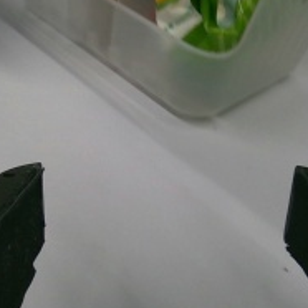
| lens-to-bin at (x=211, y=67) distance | 0.198 m. |
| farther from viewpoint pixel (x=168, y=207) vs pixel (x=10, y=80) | Pixel (x=10, y=80). |
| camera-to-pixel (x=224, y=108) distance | 0.234 m. |
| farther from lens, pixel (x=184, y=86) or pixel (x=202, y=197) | Pixel (x=184, y=86). |
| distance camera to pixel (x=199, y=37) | 0.202 m. |
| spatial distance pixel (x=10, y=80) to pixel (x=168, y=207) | 0.141 m. |
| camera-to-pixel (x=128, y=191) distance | 0.183 m. |
